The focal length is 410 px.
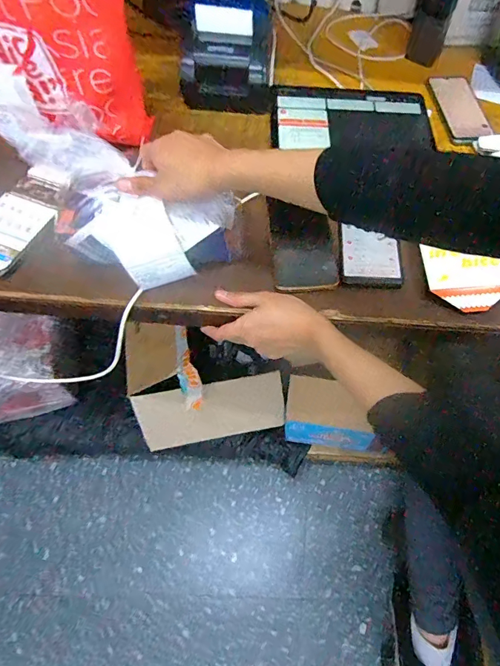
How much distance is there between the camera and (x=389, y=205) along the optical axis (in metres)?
0.325

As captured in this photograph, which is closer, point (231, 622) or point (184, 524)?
point (231, 622)

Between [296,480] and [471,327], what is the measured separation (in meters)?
0.826

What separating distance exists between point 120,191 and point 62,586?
107.4 cm

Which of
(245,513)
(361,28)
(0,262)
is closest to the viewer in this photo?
(0,262)

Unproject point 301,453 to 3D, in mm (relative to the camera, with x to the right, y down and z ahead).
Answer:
(149, 310, 1046)

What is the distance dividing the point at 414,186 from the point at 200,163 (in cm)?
21.3

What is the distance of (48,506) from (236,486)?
1.655 feet

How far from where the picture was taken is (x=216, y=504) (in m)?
1.180

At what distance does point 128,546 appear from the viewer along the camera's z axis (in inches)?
45.10

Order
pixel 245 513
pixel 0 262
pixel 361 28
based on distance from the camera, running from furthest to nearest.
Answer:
pixel 245 513, pixel 361 28, pixel 0 262

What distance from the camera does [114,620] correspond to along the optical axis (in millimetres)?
1070

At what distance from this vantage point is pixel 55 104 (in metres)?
0.597

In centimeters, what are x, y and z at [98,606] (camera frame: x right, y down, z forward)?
(-34.5, 67.1, 108.7)

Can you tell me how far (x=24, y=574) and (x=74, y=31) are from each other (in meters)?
1.227

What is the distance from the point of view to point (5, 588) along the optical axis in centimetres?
117.4

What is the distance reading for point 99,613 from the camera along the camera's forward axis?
3.541 ft

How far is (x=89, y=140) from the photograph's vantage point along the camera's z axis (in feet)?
1.556

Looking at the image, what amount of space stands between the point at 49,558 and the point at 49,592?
0.080 meters

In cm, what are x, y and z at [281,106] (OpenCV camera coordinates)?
(6.0, -34.9, 65.3)

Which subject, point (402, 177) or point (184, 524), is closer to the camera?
point (402, 177)

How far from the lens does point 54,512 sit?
1245 mm

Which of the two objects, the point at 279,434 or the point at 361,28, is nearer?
the point at 361,28
